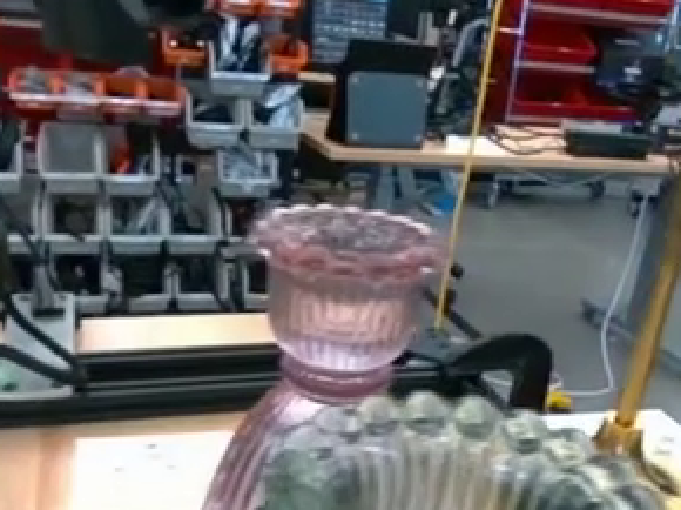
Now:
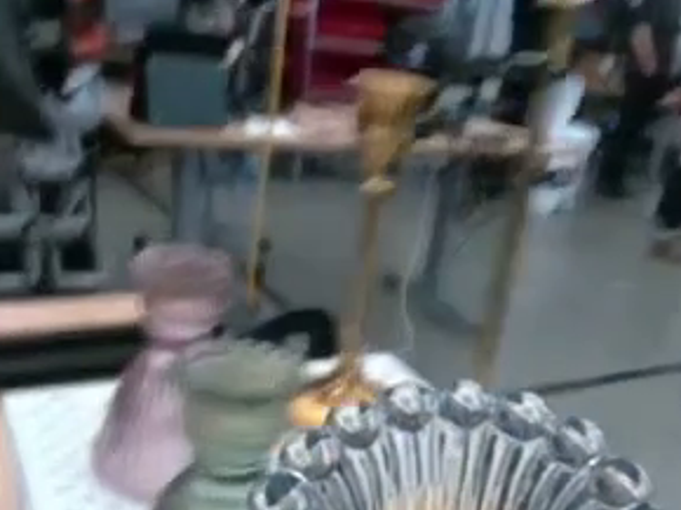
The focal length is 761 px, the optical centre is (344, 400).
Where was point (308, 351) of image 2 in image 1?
[515, 391]
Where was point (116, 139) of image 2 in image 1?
[312, 160]
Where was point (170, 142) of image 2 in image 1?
[366, 158]
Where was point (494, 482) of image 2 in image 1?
moved
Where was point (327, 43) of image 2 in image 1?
[534, 64]
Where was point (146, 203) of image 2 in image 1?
hidden
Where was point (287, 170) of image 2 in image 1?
[483, 195]
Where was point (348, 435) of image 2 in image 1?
moved
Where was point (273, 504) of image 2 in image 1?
moved
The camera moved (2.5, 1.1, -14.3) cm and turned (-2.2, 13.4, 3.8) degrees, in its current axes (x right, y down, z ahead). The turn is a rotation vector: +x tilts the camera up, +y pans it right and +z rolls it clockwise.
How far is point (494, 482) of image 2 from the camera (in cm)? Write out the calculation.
Match in image 1: it moved, so can't triangulate
Estimated depth: about 9.0 cm
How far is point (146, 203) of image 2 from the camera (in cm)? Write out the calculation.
Match in image 1: hidden, so can't triangulate
Estimated depth: about 402.8 cm
